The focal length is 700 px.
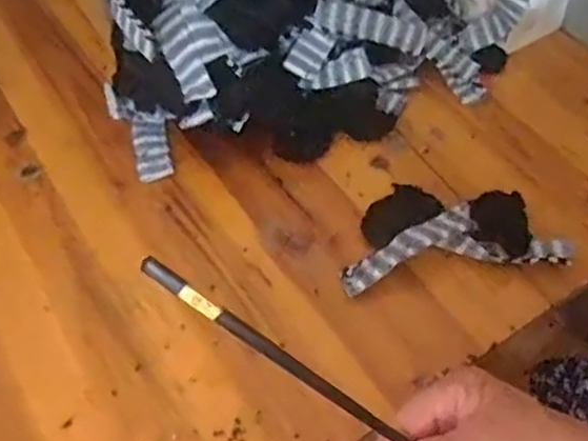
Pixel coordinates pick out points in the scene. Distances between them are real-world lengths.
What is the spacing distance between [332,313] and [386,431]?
263mm

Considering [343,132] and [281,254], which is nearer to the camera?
[281,254]

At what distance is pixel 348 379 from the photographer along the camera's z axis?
57.6 centimetres

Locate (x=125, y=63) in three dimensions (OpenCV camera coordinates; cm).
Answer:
(-15.8, -14.8, 67.8)

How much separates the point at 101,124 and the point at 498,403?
0.534m

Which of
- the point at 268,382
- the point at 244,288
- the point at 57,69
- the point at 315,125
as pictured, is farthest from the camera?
the point at 57,69

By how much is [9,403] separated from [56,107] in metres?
0.324

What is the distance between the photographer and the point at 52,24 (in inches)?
33.22

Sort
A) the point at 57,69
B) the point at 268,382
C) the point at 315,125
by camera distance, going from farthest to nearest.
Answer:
the point at 57,69 → the point at 315,125 → the point at 268,382

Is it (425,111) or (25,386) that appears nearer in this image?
(25,386)

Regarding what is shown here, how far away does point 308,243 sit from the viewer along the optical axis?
25.28 inches

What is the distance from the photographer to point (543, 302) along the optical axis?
59.2cm

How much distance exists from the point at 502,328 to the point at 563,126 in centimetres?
24.7

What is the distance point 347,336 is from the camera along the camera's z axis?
0.594m

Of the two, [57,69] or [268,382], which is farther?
[57,69]

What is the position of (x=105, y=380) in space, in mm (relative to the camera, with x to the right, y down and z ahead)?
(-152, 130, 582)

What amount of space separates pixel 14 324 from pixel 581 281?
48.6 centimetres

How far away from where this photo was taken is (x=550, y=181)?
0.665 metres

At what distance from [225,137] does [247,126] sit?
0.085ft

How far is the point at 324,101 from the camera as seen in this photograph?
28.13 inches

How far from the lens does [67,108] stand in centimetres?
75.9

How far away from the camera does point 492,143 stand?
0.710m

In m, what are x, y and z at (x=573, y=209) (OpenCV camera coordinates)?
(0.262, -0.010, 0.644)
